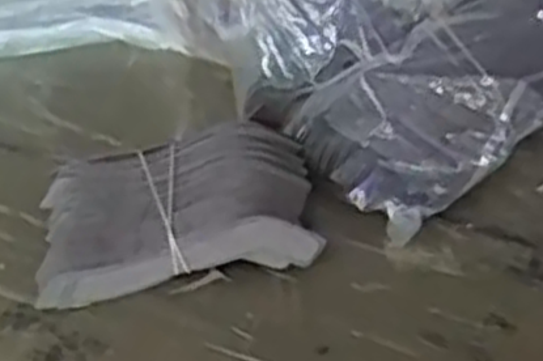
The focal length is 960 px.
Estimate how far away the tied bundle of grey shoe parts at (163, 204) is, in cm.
64.6
